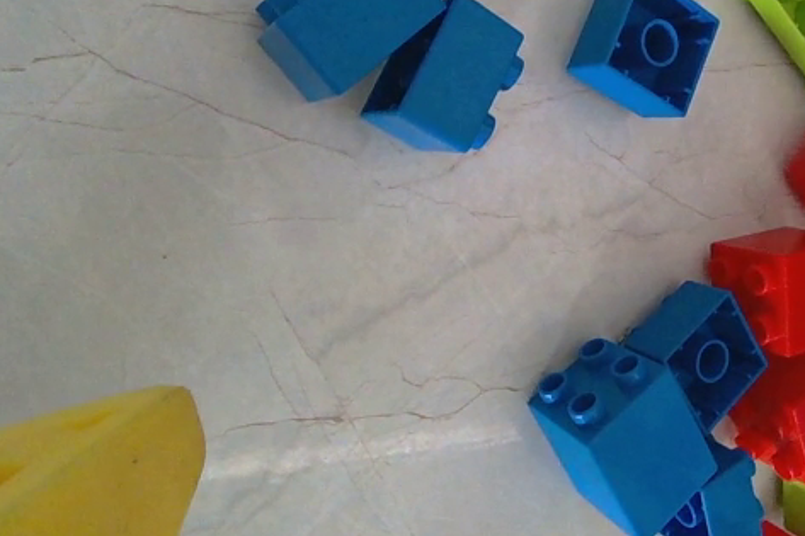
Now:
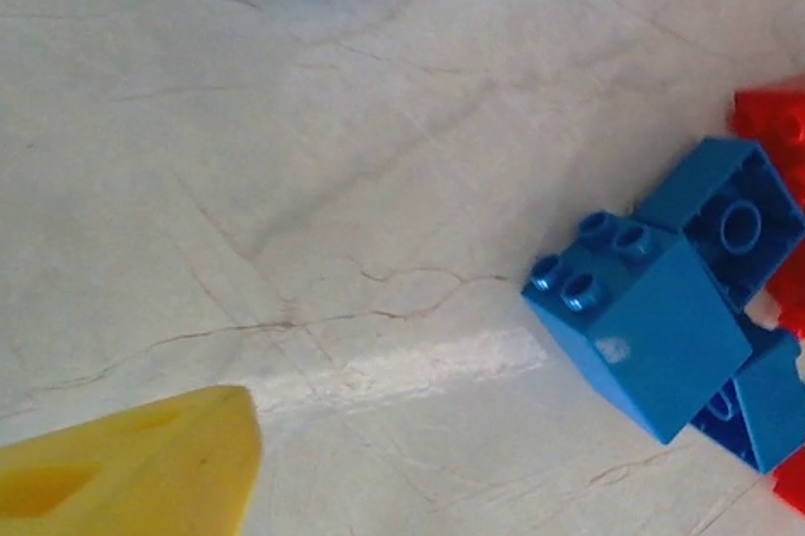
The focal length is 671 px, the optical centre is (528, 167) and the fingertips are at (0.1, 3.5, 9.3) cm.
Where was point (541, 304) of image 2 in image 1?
[546, 416]
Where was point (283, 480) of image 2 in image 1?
out of view
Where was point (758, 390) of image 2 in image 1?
[720, 503]
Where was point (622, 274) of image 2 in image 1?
[618, 396]
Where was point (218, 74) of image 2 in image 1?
[314, 208]
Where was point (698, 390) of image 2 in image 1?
[672, 500]
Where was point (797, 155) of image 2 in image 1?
[760, 304]
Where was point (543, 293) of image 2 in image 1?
[549, 406]
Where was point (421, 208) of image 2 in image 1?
[456, 326]
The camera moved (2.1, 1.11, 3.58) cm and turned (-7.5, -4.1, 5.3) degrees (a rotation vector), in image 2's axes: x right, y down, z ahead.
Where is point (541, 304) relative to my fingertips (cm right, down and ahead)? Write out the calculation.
Match in image 1: (546, 416)
Lens distortion: small
Without the rotation = (546, 416) rotated by (7.5, 4.1, -5.3) degrees = (611, 317)
Disparity in x = 611 - 541 = 70 px
Pixels from centre = 611 - 528 = 83 px
Depth = (focal length * move right - pixels from centre * move ahead) / disparity = (671 * 2.1 - 83 * 3.58) / 70 = (1409.1 - 297.14) / 70 = 1111.96 / 70 = 15.9 cm
Right of the camera = (x - centre x) * depth / focal length = (541 - 528) * 15.9 / 671 = 0.3 cm
Down from the camera = (y - centre y) * depth / focal length = (304 - 167) * 15.9 / 671 = 3.2 cm
Offset = (right, down, depth) - fingertips = (0.3, 3.2, 15.9) - (0.1, 3.5, 9.3) = (0.2, -0.3, 6.6) cm
Would the fingertips close on that exact spot? no
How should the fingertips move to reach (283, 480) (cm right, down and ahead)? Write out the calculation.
Match in image 1: out of view, so can't triangulate
Depth by eye ~ 14.7 cm
Right of the camera = (x - centre x) * depth / focal length = (283 - 528) * 14.7 / 671 = -5.4 cm
Down from the camera = (y - centre y) * depth / focal length = (480 - 167) * 14.7 / 671 = 6.9 cm
Offset = (right, down, depth) - fingertips = (-5.4, 6.9, 14.7) - (0.1, 3.5, 9.3) = (-5.5, 3.4, 5.4) cm
Would the fingertips close on that exact spot? no
